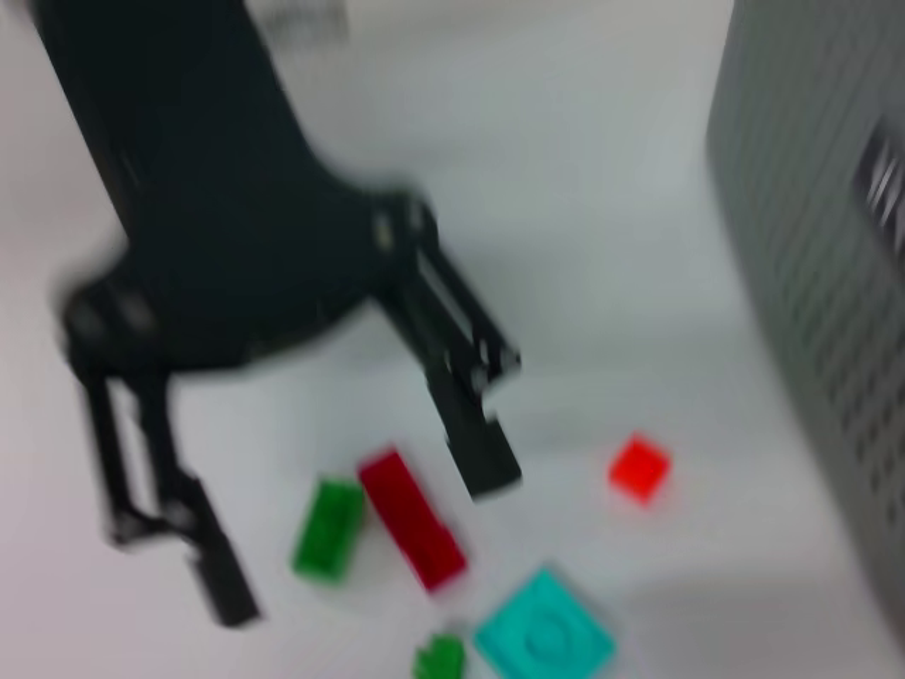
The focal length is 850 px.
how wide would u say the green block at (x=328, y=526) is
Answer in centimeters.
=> 1.8cm
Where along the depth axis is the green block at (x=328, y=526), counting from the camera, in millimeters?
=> 284mm
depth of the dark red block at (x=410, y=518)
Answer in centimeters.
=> 28.8cm
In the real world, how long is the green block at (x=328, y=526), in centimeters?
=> 3.4cm
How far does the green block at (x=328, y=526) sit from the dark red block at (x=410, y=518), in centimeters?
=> 2.7cm
